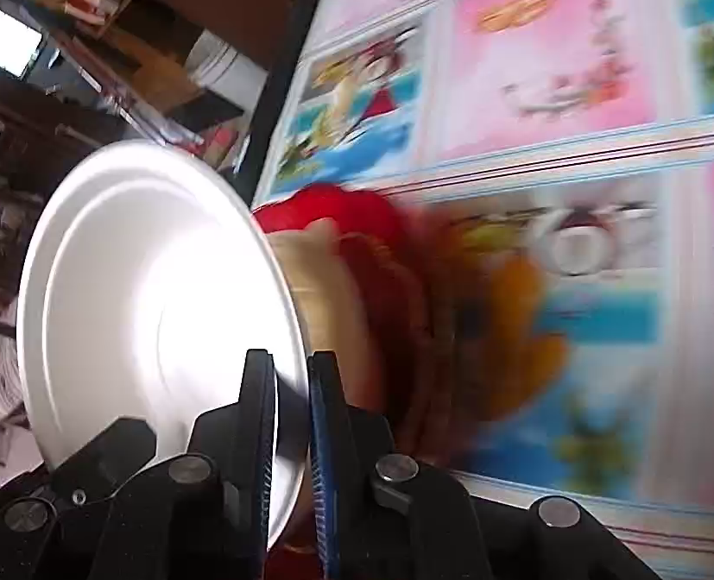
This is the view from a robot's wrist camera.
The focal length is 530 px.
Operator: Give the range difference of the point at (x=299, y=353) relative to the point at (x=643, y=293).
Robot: -6.9 cm
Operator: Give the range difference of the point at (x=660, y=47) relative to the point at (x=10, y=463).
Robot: -276.8 cm
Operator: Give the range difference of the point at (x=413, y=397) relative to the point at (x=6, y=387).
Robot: -124.4 cm
